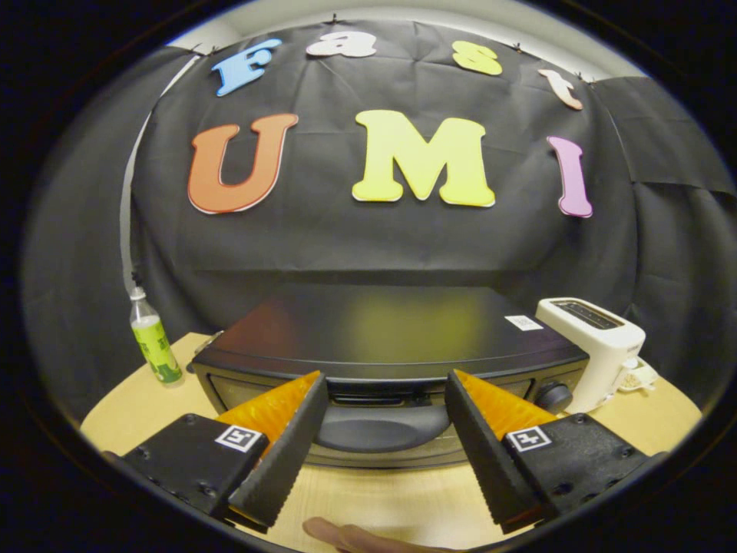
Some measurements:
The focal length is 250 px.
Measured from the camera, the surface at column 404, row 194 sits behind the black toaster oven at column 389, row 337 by 33.8 cm.
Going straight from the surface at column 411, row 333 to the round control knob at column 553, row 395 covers 13.8 cm.
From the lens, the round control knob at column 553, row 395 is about 13.6 cm away.
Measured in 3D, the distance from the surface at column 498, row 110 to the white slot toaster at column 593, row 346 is 77.0 cm.
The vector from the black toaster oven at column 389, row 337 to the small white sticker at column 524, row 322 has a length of 13.9 cm.
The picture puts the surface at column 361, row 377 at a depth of 14.4 cm.
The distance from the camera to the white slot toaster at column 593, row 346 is 21.2 cm.
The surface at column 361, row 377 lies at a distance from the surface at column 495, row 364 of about 9.3 cm.
